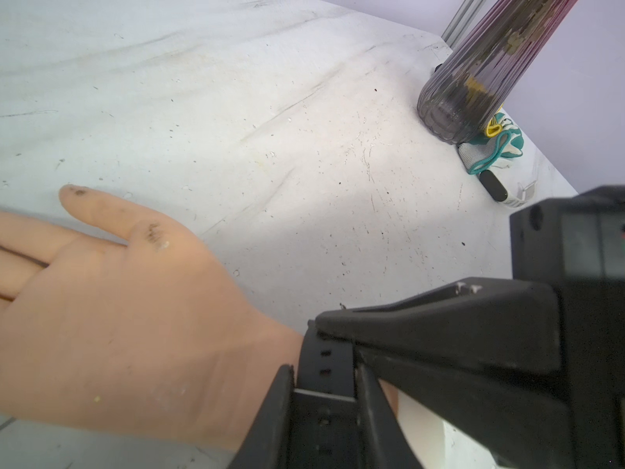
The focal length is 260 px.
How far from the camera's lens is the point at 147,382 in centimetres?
10.6

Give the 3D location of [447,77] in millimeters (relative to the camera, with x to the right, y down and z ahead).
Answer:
(182, -196, 339)

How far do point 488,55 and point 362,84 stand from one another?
15.6 centimetres

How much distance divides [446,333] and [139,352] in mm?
116

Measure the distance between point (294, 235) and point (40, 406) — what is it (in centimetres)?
14.7

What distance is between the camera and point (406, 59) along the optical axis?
1.549 ft

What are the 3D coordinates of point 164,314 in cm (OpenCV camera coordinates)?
(-6.2, 3.2, 11.6)

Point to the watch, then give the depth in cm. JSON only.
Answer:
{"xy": [324, 362], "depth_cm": 9.3}

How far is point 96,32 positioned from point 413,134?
0.344 m

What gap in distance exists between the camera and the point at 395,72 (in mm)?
427

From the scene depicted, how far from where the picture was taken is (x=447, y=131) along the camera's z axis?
0.366m

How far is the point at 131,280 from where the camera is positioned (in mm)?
121

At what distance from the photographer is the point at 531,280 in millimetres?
81

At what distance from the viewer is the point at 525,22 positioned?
0.275 meters

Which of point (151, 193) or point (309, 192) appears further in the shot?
point (309, 192)

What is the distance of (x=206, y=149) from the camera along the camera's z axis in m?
0.216

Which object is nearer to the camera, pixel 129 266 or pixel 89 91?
pixel 129 266

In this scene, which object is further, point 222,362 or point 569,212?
point 222,362
